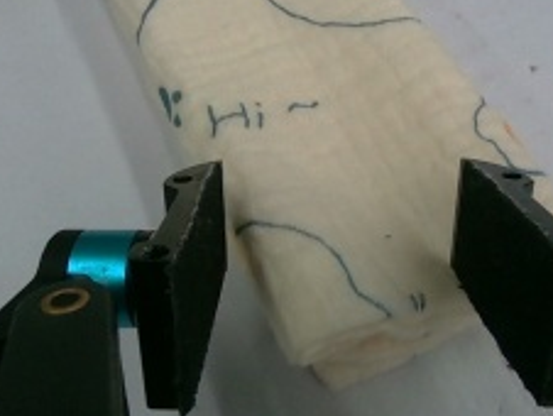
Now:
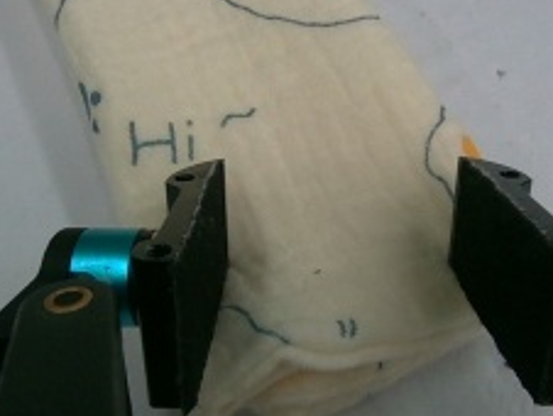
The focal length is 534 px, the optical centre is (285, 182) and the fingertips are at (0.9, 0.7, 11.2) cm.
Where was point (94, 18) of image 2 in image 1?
[170, 30]
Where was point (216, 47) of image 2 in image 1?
[278, 51]
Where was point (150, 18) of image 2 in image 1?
[218, 27]
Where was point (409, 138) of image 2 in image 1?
[447, 129]
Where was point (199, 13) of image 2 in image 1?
[261, 22]
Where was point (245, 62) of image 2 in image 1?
[305, 64]
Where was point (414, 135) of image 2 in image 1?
[452, 126]
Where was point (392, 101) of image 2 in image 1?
[433, 93]
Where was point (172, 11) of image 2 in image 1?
[237, 20]
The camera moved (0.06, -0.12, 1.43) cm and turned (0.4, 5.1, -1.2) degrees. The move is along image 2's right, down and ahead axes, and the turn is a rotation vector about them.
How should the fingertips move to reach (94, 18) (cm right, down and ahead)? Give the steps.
Same point in image 1: (170, 30)
Lens distortion: small, but the point shifts too little to triangulate reliably
Depth by eye ≈ 12.6 cm
Right of the camera = (x - centre x) · depth / focal length = (94 - 285) · 12.6 / 534 = -4.5 cm
Down from the camera = (y - centre y) · depth / focal length = (18 - 182) · 12.6 / 534 = -3.9 cm
Offset = (right, down, depth) - fingertips = (-4.5, -3.9, 12.6) - (0.9, 0.7, 11.2) = (-5.4, -4.6, 1.4) cm
Between the fingers? no
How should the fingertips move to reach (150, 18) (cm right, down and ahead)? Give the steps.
Same point in image 1: (218, 27)
Lens distortion: small, but the point shifts too little to triangulate reliably
Depth by eye ≈ 12.5 cm
Right of the camera = (x - centre x) · depth / focal length = (150 - 285) · 12.5 / 534 = -3.2 cm
Down from the camera = (y - centre y) · depth / focal length = (18 - 182) · 12.5 / 534 = -3.8 cm
Offset = (right, down, depth) - fingertips = (-3.2, -3.8, 12.5) - (0.9, 0.7, 11.2) = (-4.1, -4.5, 1.3) cm
Between the fingers? no
